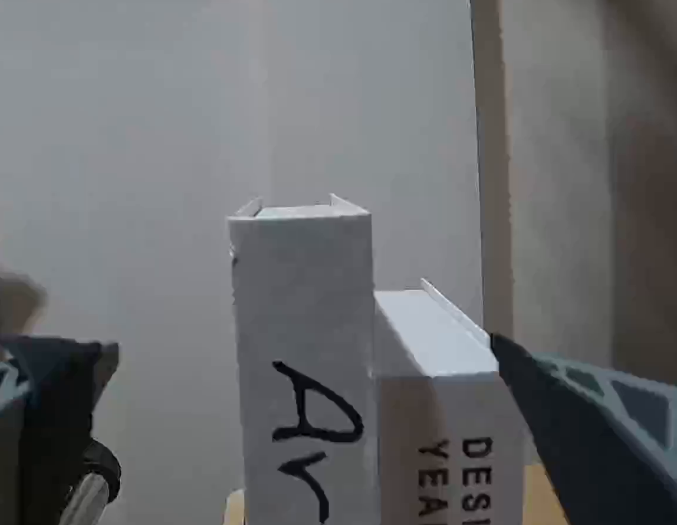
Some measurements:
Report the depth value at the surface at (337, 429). ~0.17 metres.
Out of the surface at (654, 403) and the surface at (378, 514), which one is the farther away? The surface at (378, 514).
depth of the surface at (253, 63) ~1.48 metres.
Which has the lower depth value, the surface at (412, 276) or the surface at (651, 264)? The surface at (412, 276).
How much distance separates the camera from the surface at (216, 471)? ~1.62 metres.
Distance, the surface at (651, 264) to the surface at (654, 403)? ~1.81 metres.
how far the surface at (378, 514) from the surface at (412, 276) ~1.25 metres.
